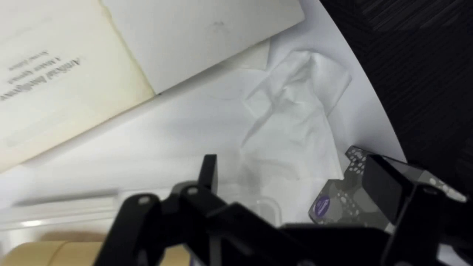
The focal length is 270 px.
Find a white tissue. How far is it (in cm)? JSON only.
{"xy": [288, 145], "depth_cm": 35.5}
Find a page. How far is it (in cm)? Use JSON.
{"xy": [72, 79], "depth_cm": 28.1}
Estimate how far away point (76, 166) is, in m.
0.318
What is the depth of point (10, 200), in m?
0.313
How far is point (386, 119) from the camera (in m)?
0.376
